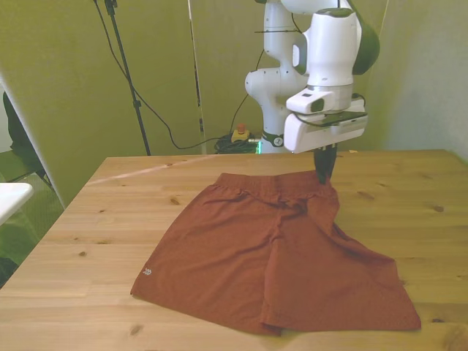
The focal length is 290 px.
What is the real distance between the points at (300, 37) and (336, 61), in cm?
12.0
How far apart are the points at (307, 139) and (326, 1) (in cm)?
36.1
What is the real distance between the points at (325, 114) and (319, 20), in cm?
16.8
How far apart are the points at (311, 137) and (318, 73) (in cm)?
12.0
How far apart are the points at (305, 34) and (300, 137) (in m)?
0.214
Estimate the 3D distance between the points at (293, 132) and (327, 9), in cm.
22.8
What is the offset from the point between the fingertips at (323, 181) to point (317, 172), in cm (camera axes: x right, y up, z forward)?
-1.6, 2.0, -1.0
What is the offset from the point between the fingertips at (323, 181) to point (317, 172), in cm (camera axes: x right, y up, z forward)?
-1.7, 2.2, -1.1
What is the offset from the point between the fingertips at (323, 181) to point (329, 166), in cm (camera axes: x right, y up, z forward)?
0.5, 3.5, -2.4
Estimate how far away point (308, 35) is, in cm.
53.7
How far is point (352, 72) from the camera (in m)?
0.617
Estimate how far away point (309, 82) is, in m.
0.558
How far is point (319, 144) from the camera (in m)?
0.588
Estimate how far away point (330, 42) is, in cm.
50.1
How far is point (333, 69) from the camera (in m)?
0.521
